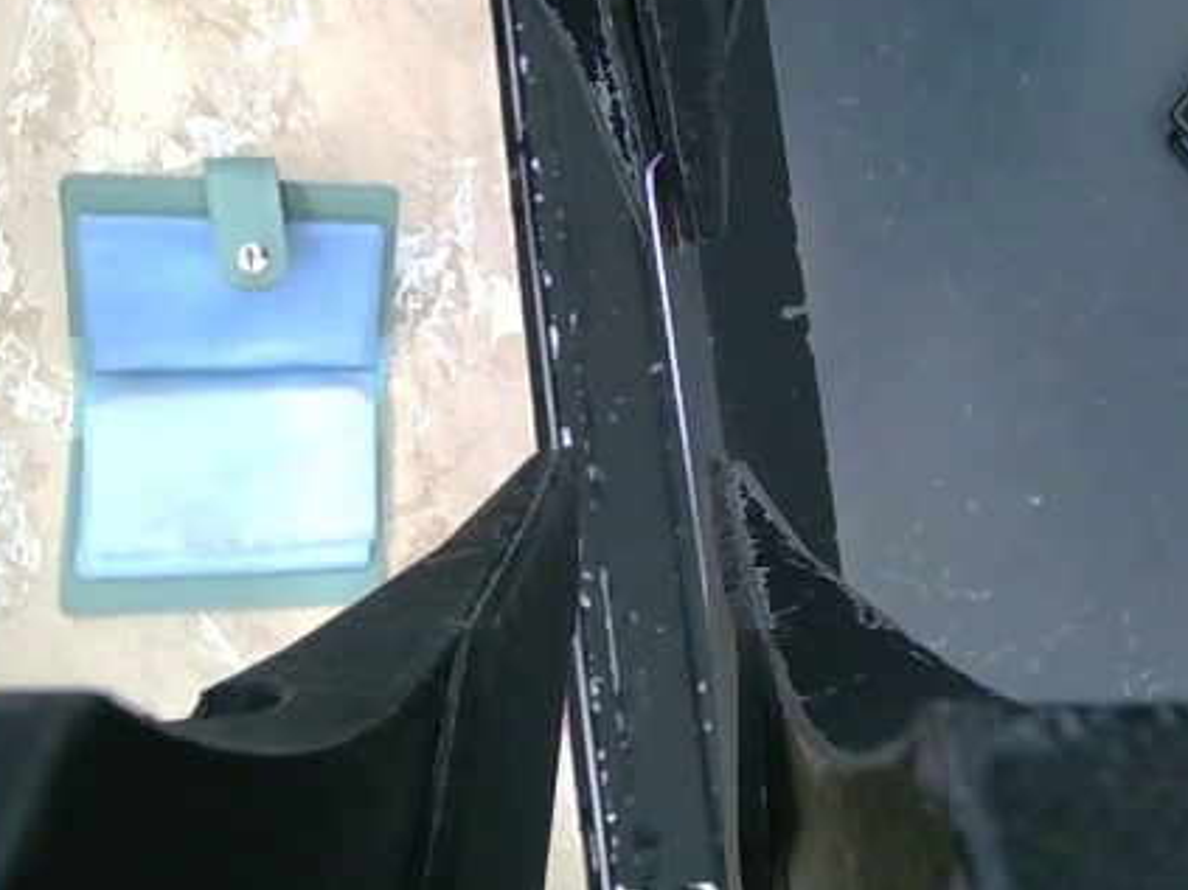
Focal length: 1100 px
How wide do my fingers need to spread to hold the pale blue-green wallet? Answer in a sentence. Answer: The pale blue-green wallet is roughly 10.1 cm across.
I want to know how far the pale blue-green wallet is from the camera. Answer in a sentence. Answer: Seen from the camera, the pale blue-green wallet lies at a depth of 36.4 cm.
